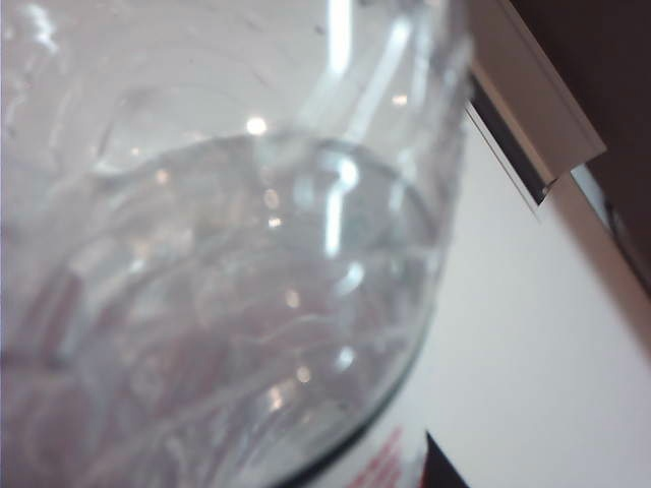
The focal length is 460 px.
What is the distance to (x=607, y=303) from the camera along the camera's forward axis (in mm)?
451

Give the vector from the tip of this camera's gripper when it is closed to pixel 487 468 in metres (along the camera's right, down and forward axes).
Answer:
(0.092, 0.082, 0.150)

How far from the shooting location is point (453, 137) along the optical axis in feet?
1.267

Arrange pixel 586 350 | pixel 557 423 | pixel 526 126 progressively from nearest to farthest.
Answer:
pixel 557 423 → pixel 586 350 → pixel 526 126

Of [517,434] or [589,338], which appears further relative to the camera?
[589,338]

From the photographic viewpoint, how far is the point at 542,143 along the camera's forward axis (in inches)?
19.72

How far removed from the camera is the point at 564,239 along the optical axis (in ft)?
1.467

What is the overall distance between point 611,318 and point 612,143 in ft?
0.595

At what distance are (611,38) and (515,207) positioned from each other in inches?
7.72

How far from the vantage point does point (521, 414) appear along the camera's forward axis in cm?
28.5

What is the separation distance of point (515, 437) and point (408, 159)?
19.0 cm

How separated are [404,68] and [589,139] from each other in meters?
0.226

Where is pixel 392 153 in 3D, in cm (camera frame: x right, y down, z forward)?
(4.2, -6.2, 32.2)

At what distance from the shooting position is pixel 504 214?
1.272 ft

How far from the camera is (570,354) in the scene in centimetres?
35.8

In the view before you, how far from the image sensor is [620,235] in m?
0.544

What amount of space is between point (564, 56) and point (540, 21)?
4.2 cm

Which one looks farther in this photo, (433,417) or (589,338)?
(589,338)

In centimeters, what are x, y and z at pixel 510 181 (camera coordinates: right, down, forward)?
(16.3, -5.6, 42.4)

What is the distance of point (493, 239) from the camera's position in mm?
356

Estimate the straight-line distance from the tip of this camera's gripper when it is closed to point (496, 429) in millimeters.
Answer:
209

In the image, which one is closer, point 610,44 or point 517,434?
point 517,434

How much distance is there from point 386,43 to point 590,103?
23.6 centimetres

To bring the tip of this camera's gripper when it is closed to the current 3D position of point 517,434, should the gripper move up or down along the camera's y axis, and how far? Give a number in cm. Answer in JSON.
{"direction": "down", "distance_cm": 7.6}

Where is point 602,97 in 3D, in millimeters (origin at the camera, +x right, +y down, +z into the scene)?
(271, -146, 465)

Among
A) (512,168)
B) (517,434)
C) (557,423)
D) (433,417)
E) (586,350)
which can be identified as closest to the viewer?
(433,417)
